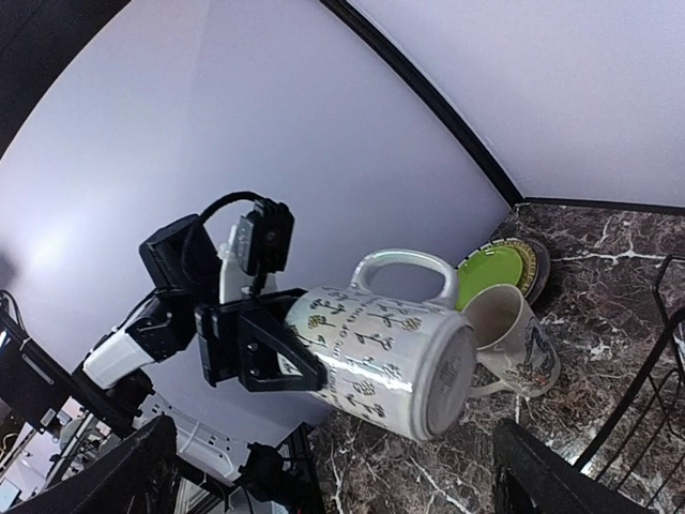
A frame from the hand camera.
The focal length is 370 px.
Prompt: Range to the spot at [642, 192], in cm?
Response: Somewhere near 43.2 cm.

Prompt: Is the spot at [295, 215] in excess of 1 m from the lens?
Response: No.

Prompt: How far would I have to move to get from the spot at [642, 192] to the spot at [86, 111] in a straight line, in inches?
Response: ~40.4 in

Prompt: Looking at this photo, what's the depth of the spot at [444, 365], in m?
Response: Somewhere near 0.199 m.

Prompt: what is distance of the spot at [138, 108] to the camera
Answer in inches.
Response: Depth: 24.3 in.

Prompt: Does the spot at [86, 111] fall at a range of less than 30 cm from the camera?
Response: No.

